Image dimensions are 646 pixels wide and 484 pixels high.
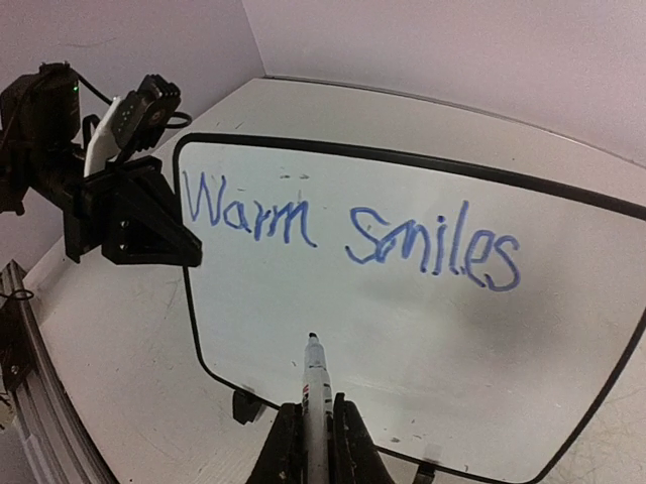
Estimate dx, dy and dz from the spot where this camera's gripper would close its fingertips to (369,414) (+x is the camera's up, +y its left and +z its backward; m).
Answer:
(-0.067, -0.035, -0.126)

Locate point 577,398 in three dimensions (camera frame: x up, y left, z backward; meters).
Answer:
(-0.088, -0.150, -0.146)

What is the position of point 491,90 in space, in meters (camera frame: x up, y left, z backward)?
(0.265, -0.299, -0.502)

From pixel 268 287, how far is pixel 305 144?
0.306 feet

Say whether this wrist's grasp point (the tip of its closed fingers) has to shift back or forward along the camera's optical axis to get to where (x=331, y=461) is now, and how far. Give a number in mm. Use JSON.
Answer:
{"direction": "back", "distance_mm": 23}

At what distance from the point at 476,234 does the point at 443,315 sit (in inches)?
1.86

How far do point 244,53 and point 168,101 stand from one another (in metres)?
0.67

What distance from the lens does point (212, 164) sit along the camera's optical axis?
203 mm

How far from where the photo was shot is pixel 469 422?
184mm

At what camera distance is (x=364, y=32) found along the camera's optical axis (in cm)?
57.4

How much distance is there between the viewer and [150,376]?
0.33 meters

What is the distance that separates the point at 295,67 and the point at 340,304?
2.378 ft

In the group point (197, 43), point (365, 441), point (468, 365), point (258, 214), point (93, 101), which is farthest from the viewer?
point (197, 43)

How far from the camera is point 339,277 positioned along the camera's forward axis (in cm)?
19.0

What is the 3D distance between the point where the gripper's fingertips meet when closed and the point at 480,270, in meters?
0.10

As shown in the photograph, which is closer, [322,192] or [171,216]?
[322,192]

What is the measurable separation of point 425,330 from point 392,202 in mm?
72

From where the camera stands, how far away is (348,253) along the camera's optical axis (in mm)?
182

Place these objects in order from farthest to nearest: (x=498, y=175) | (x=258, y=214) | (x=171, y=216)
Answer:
(x=171, y=216)
(x=258, y=214)
(x=498, y=175)

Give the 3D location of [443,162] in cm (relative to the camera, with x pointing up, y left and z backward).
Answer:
(3.6, -5.6, -14.2)

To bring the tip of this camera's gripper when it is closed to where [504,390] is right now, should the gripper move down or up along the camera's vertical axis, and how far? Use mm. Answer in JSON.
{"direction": "down", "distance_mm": 32}

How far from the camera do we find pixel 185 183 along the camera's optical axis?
221 mm

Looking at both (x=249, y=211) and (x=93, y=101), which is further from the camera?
(x=93, y=101)

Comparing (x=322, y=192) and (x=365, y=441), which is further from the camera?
(x=322, y=192)

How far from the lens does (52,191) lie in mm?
237

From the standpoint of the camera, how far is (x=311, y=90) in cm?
67.3
